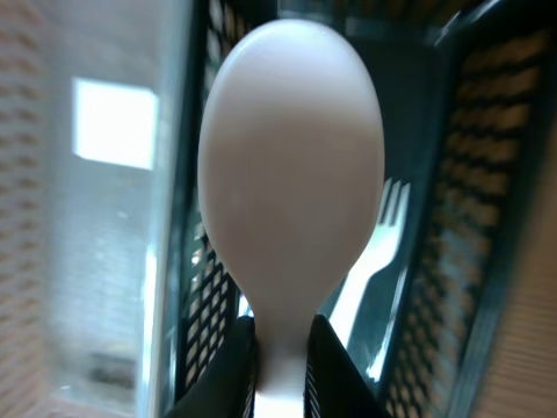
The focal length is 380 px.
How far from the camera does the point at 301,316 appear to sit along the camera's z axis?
88mm

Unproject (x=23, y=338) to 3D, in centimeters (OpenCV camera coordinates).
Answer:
(-16.4, 8.3, 24.1)

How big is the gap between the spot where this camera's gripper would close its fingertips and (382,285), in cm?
14.7

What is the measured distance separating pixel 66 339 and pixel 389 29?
29.2 cm

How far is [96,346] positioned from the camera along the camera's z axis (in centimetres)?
26.9

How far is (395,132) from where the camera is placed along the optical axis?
0.21m

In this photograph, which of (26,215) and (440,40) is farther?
(26,215)

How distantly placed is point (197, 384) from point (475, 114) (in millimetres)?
161

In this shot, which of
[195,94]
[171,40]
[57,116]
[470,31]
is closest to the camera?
[195,94]

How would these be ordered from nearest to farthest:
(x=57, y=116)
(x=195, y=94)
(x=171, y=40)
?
(x=195, y=94) → (x=171, y=40) → (x=57, y=116)

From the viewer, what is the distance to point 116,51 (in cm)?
21.7

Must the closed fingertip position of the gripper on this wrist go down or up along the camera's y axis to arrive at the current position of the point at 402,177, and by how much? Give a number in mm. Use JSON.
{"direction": "up", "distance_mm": 52}

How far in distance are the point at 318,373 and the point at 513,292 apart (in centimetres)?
20.8

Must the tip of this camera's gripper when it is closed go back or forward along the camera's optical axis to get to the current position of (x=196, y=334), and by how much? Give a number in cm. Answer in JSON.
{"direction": "forward", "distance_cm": 8.6}

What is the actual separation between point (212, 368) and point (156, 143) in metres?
0.19

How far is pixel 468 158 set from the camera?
6.60 inches

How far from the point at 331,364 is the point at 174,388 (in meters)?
0.12

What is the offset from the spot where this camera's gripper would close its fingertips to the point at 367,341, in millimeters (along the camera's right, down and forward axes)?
(56, 50, 143)

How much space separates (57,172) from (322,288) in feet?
0.72

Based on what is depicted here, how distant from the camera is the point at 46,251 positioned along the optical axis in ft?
0.81

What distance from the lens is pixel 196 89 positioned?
0.14 meters

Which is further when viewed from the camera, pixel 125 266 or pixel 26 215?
pixel 125 266

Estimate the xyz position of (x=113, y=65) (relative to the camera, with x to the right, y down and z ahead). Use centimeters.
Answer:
(-9.7, -8.4, 22.0)

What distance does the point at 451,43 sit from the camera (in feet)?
0.63

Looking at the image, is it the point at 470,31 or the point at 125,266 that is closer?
the point at 470,31

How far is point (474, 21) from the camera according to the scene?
18.5 cm

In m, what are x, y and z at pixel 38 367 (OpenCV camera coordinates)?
(-0.166, 0.110, 0.260)
